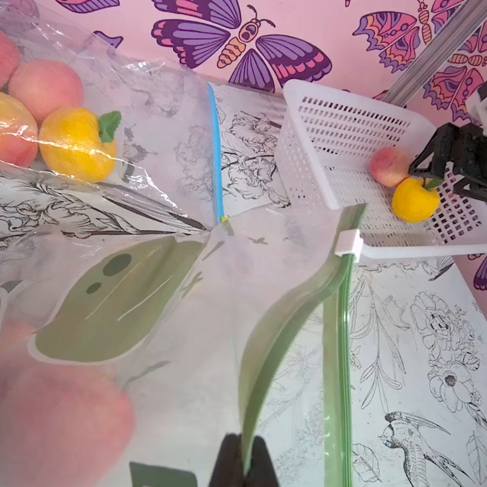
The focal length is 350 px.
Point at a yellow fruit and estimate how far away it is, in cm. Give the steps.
Location: (414, 201)
Edges: (395, 189), (432, 214)
Apparent size = √((432 - 395)² + (214 - 189)²) = 45 px
Actual size ≈ 7.1 cm
Distance from the camera = focal length × actual size / apparent size = 350 × 7.1 / 45 = 55.2 cm
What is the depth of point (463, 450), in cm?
45.9
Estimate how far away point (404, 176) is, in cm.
61.1
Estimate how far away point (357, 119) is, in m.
0.58
